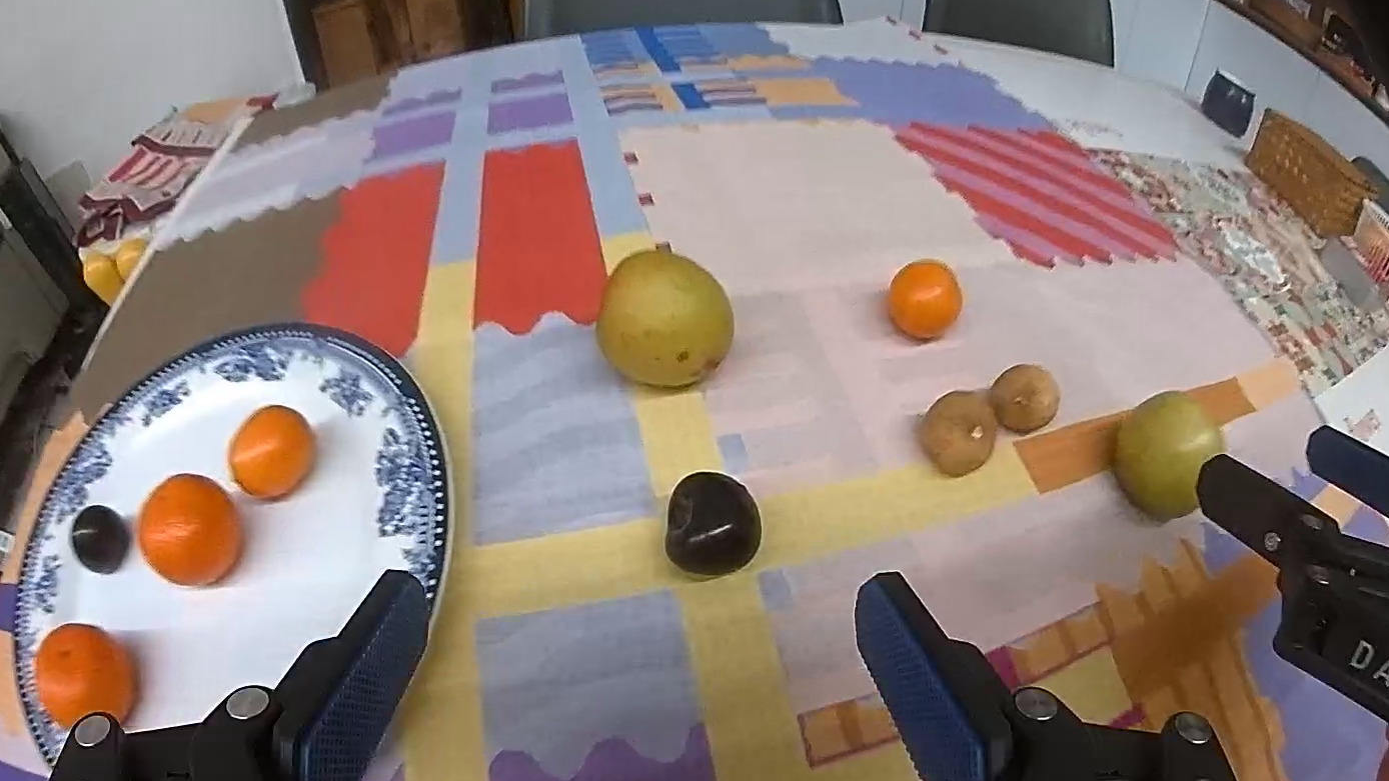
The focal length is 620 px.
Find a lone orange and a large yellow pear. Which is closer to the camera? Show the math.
Lone orange: pixel (925, 300), depth: about 22.2 cm
Large yellow pear: pixel (664, 320), depth: about 19.6 cm
Comparison: 19.6 < 22.2
Answer: large yellow pear
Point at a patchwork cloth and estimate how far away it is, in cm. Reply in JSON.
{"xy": [549, 435], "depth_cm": 21.5}
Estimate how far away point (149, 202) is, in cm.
87.1
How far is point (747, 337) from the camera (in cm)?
24.2
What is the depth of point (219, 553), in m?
0.164
